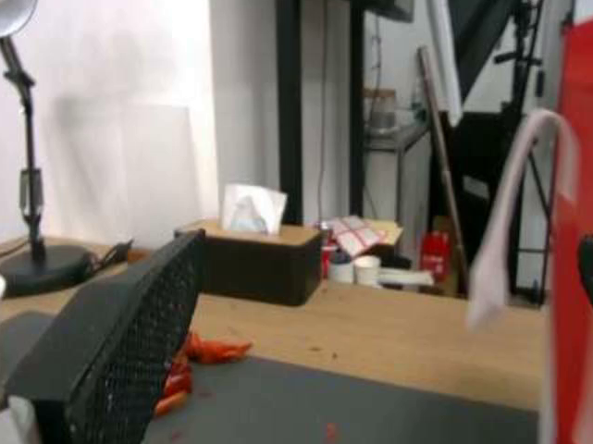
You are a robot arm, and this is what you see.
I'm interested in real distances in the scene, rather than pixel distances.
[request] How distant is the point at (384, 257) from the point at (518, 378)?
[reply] Around 30.8 inches.
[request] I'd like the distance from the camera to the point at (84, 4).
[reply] Approximately 35.5 inches.
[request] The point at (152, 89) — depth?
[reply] Looks like 34.7 inches.
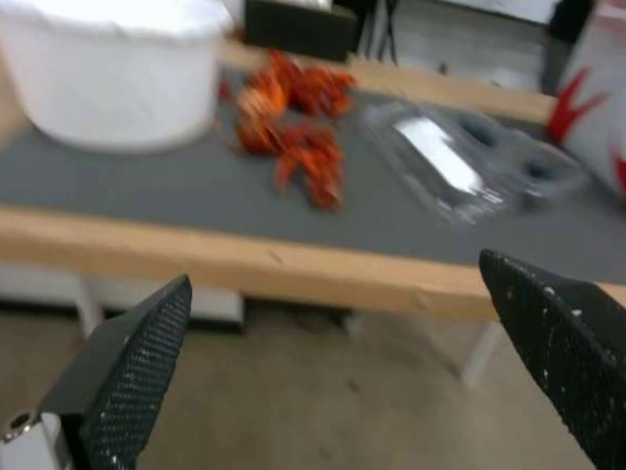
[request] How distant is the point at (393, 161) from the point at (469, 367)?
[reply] Around 40.5 inches.
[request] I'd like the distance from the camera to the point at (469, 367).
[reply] Approximately 48.7 inches.
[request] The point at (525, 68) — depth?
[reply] Looks like 122.3 inches.
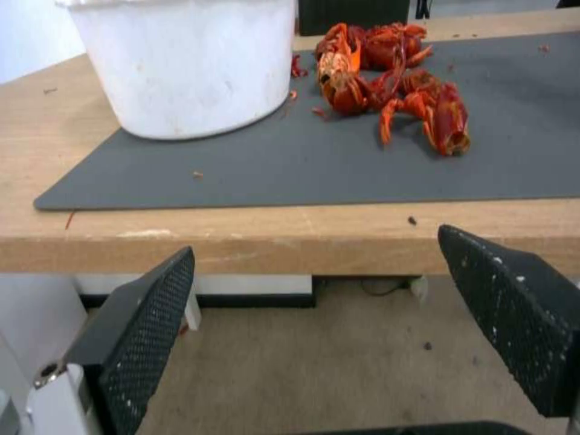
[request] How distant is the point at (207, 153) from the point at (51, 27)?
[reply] Around 32.4 inches.
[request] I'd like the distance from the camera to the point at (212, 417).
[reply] Approximately 35.6 inches.
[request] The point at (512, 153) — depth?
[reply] Looks like 8.4 inches.
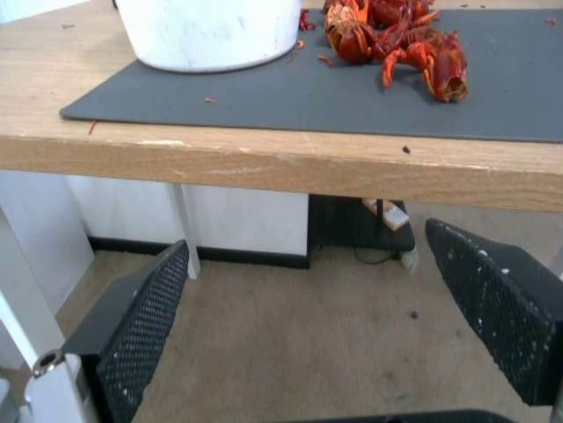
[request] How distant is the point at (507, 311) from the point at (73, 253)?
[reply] Around 55.5 inches.
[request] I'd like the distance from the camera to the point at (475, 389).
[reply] Approximately 34.0 inches.
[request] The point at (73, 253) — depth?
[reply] Looks like 45.3 inches.
